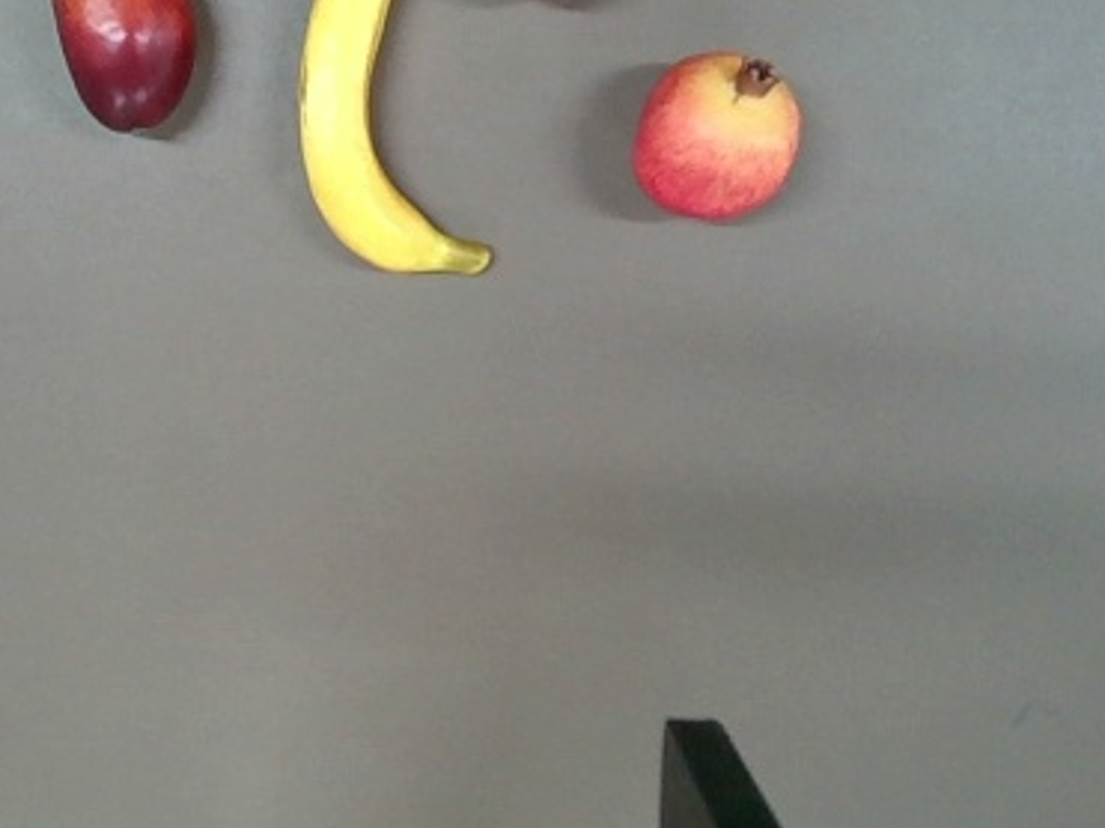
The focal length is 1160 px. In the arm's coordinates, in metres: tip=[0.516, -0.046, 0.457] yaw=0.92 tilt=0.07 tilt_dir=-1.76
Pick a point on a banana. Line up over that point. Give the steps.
Banana: pixel (367, 212)
Spot straight below the gripper: (429, 355)
Error right in the image ≈ -0.029 m
Error up in the image ≈ 0.077 m
Image right, in the arm's axes = (cos(yaw), sin(yaw)) = (cos(0.92), sin(0.92)) = (0.606, 0.796)
Image up, in the arm's axes = (-sin(yaw), cos(yaw)) = (-0.796, 0.606)
Move = error right × image right + error up × image up = -0.029 × (0.606, 0.796) + 0.077 × (-0.796, 0.606) = (-0.079, 0.024) m
Goal = tip + move = (0.516, -0.046) + (-0.079, 0.024) = (0.437, -0.022) m
Length of the move = √((-0.079)² + 0.024²) = 0.083 m
Lined up already (within 0.02 m)? 0.083 ≥ 0.02, so no
